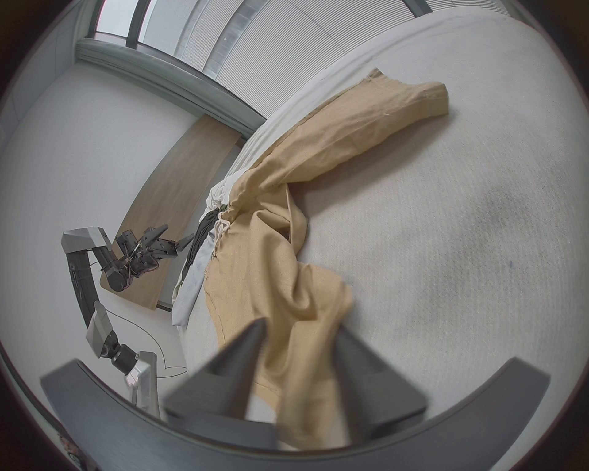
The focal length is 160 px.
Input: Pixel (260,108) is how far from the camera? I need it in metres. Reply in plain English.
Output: Pixel (260,108) lies at roughly 1.067 metres from the camera.
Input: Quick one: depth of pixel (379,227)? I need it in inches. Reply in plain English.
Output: From where the picture was taken, pixel (379,227) is about 3.8 inches away.
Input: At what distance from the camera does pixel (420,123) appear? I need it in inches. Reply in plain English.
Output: Pixel (420,123) is at a depth of 3.7 inches.
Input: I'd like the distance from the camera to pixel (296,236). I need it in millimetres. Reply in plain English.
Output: The range from the camera to pixel (296,236) is 148 millimetres.
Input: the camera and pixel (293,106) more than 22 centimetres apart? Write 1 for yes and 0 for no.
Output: 1
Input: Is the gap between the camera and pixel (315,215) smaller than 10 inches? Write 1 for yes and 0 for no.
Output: 1
